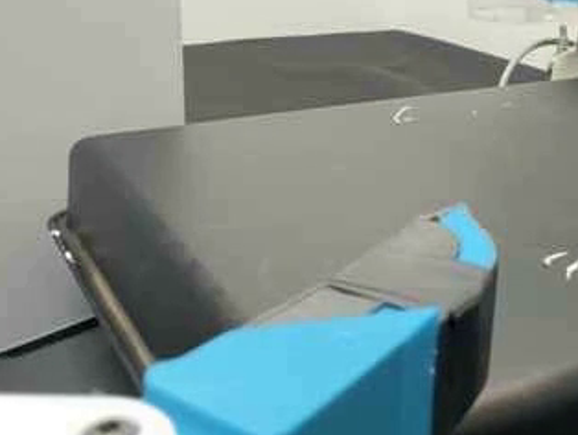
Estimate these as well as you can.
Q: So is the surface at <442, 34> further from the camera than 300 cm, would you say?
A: no
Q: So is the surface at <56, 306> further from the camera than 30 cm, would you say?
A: yes
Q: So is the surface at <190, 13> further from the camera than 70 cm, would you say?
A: yes
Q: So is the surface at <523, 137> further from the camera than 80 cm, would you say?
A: no
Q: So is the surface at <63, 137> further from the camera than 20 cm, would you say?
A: yes
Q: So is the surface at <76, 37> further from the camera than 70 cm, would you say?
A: no
